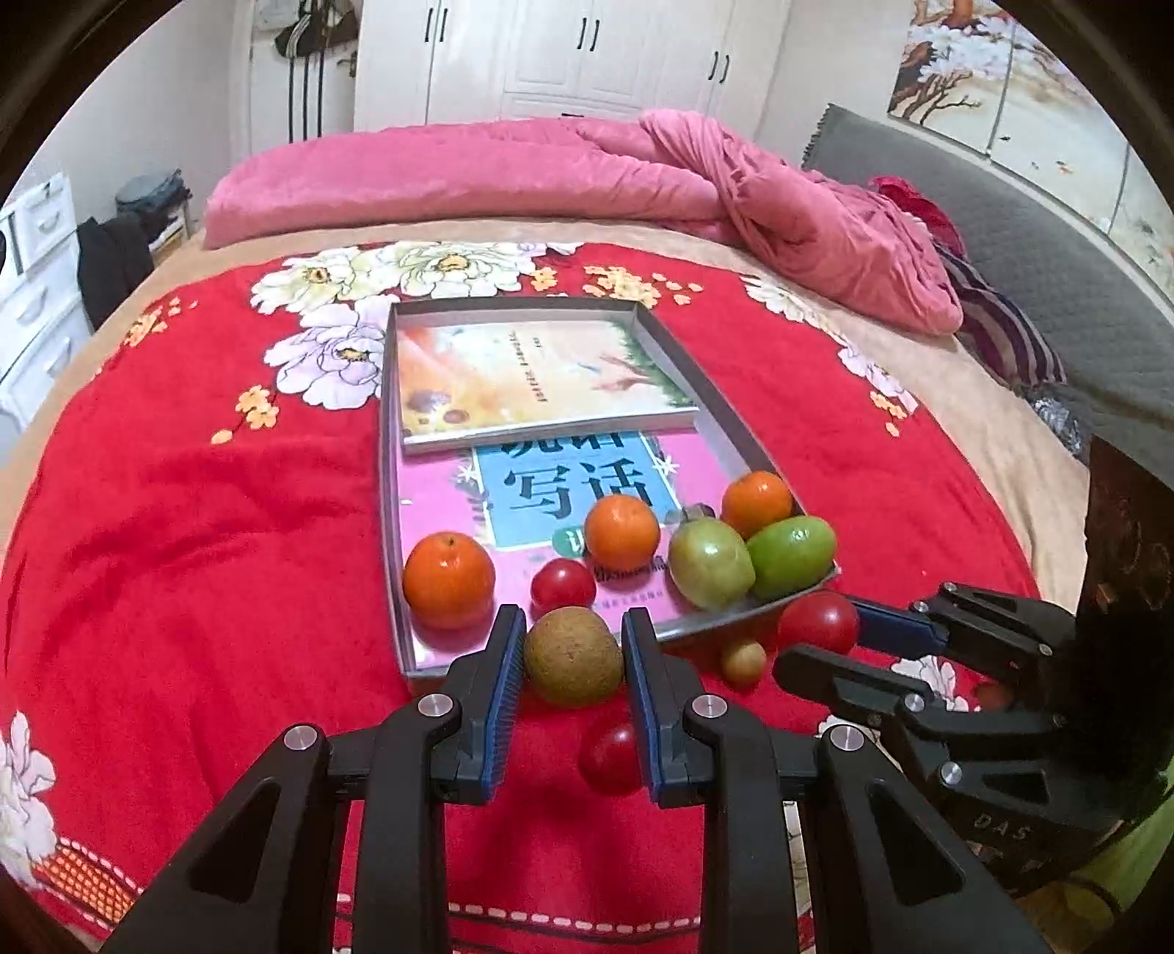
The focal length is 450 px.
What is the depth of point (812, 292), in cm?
63.6
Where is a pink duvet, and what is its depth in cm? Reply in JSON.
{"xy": [674, 170], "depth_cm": 65.4}
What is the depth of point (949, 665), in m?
0.220
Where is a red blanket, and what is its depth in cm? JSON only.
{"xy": [193, 597], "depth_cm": 17.4}
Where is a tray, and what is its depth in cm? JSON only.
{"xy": [679, 468], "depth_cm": 29.1}
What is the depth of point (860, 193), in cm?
87.4
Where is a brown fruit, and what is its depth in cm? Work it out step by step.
Pixel: (572, 650)
Endpoints: (530, 677), (614, 639)
Size in pixels = √((614 - 530)² + (677 - 639)²) = 92 px
Actual size ≈ 2.3 cm
Depth = focal length · actual size / size in pixels = 450 · 2.3 / 92 = 11.2 cm
